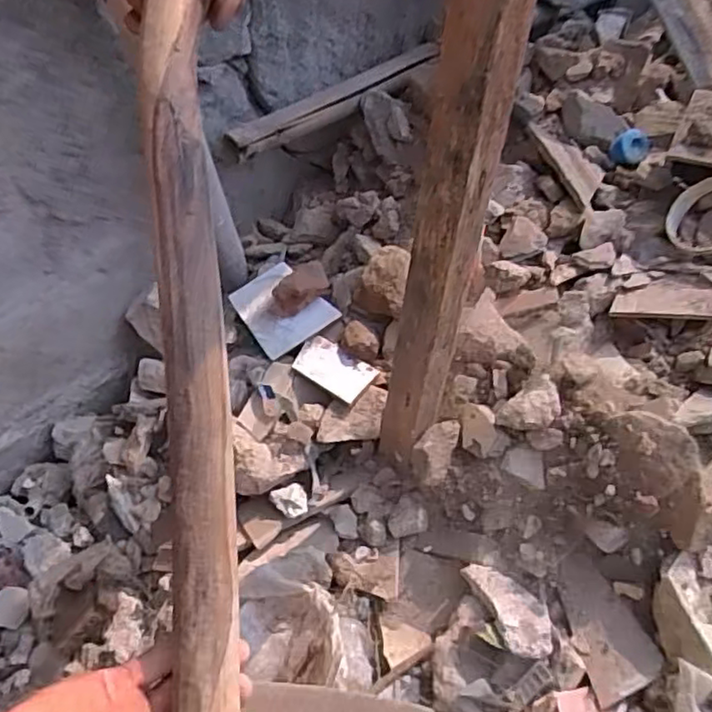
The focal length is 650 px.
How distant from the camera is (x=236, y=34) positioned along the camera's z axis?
1.016 meters

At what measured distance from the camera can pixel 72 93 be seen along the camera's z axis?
84.1cm

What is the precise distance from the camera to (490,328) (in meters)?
0.877

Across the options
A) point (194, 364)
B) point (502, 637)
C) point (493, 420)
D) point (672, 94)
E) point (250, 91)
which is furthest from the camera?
point (672, 94)

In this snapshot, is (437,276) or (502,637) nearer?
(437,276)

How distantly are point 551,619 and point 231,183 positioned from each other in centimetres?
86.0

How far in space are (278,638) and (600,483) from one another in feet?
1.361

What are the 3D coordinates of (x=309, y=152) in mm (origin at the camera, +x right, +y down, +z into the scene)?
(-92, -404, 1290)

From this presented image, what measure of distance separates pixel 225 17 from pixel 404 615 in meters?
0.702

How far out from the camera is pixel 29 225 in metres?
0.890

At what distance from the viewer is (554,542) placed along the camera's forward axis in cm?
79.6

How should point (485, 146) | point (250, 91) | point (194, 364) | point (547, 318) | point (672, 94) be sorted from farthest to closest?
point (672, 94)
point (250, 91)
point (547, 318)
point (485, 146)
point (194, 364)

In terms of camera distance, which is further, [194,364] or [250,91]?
[250,91]

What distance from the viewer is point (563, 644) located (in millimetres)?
727

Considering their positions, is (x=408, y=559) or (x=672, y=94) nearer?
(x=408, y=559)

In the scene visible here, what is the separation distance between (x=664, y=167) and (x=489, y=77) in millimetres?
691

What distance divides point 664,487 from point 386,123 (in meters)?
0.783

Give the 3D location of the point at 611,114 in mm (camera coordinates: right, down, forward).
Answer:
(441, -417, 1123)

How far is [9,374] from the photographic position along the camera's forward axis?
99.9 cm

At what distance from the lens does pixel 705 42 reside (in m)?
1.069

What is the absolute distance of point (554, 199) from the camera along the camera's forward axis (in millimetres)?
1039

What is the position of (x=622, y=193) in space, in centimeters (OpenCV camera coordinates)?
(43.1, -26.2, 105.3)

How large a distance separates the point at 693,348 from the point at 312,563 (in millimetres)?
551
